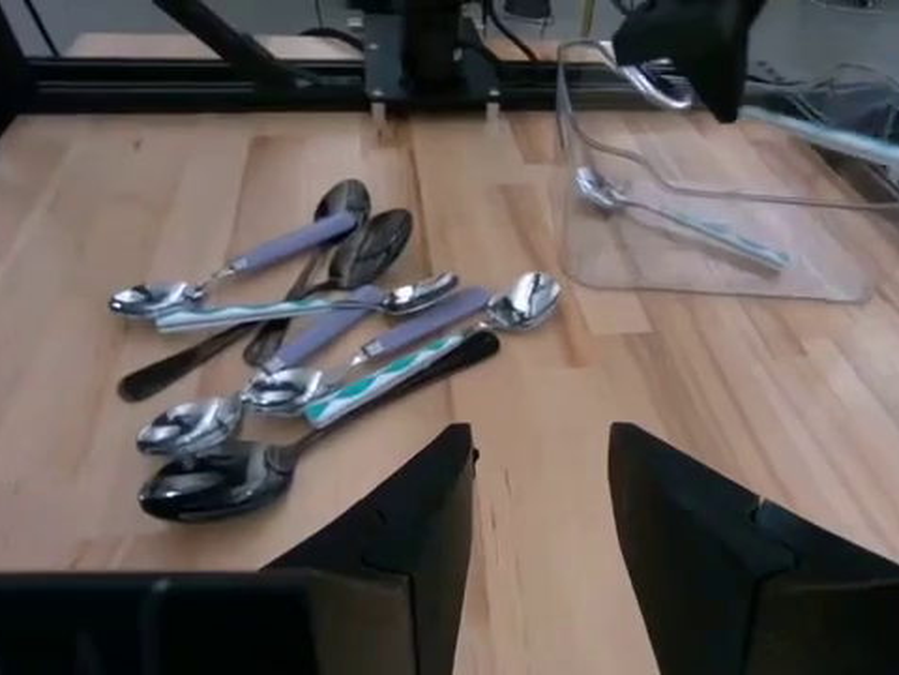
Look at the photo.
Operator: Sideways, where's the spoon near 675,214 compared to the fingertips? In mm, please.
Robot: 105 mm right
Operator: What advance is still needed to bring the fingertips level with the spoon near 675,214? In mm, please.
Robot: about 289 mm
